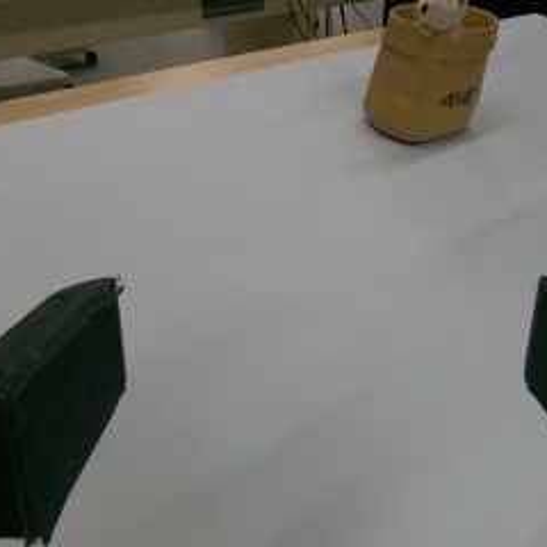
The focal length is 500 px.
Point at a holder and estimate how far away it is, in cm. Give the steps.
Location: (427, 87)
Endpoints: (376, 54), (481, 85)
Size in pixels = sqrt((481 - 376)^2 + (85 - 54)^2) = 109 px
Physical size: about 7.6 cm
Depth = focal length * physical size / size in pixels = 500 * 7.6 / 109 = 34.9 cm
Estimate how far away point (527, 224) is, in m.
0.29
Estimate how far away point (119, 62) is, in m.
2.08
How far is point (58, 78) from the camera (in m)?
1.73
